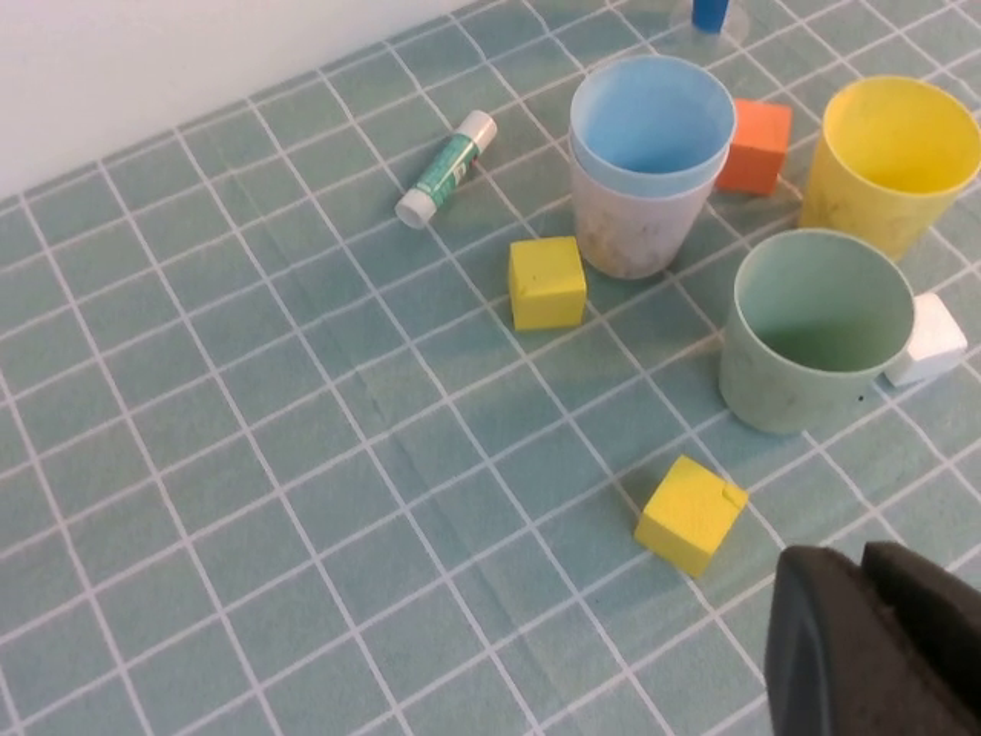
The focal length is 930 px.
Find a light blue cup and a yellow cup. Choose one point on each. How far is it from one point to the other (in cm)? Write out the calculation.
Light blue cup: at (652, 126), depth ≈ 48.5 cm
Yellow cup: at (897, 154), depth ≈ 49.3 cm
Offset in the image plane ≈ 13.0 cm
Depth offset = 49.3 - 48.5 = 0.8 cm
Distance = sqrt(offset in the image plane^2 + depth offset^2) = sqrt(13.0^2 + 0.8^2) = 13.0 cm
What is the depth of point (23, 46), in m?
0.48
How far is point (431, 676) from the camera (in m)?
0.41
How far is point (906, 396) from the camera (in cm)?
48.0
